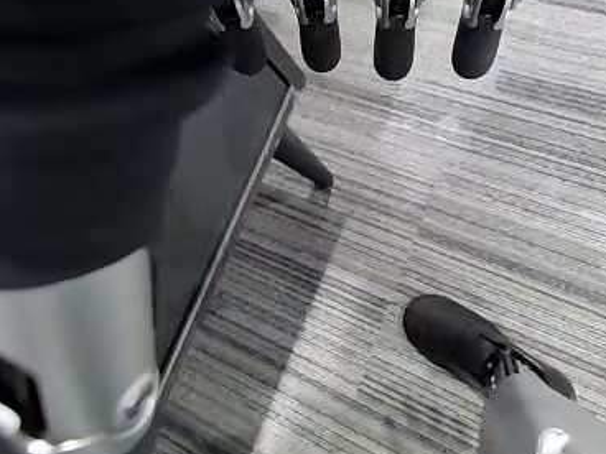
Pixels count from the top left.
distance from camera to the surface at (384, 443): 56 centimetres
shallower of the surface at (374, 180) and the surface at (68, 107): the surface at (68, 107)
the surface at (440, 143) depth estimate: 60 centimetres
